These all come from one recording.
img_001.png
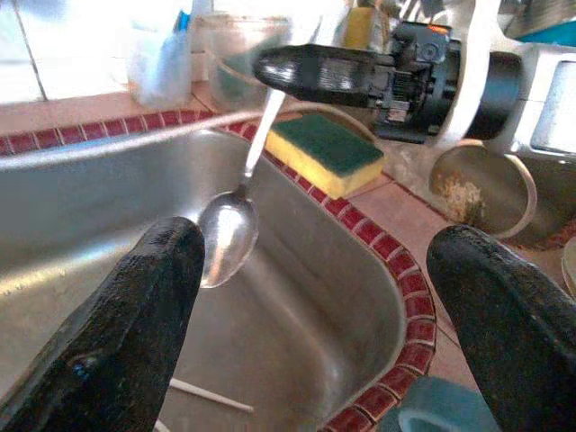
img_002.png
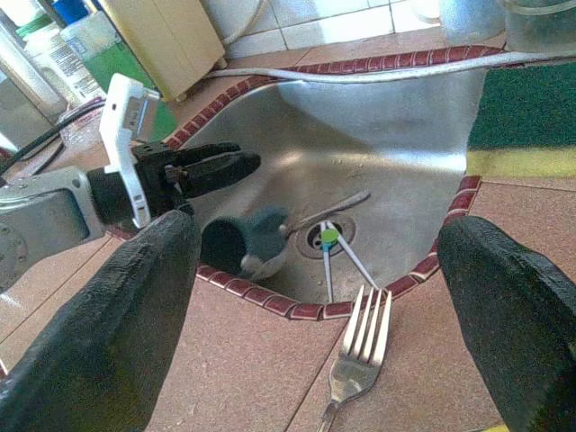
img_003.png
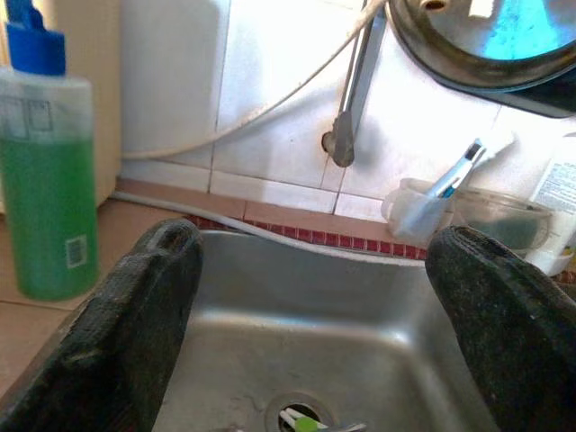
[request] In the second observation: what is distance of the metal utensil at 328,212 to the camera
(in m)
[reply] 0.529
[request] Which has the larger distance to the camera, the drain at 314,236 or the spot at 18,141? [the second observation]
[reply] spot at 18,141
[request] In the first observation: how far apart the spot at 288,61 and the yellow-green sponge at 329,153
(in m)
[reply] 0.151
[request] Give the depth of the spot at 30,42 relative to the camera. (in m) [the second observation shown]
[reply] 0.704
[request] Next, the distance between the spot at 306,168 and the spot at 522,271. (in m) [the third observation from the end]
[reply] 0.264
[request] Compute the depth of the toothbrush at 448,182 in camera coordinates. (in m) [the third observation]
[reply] 0.474
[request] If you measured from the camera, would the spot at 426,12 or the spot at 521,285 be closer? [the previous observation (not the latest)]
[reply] spot at 521,285
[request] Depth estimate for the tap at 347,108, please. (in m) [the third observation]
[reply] 0.457
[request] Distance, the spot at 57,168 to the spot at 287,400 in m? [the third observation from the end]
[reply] 0.303
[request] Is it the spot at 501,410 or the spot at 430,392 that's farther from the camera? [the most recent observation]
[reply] spot at 430,392
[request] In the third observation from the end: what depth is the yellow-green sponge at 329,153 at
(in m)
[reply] 0.328
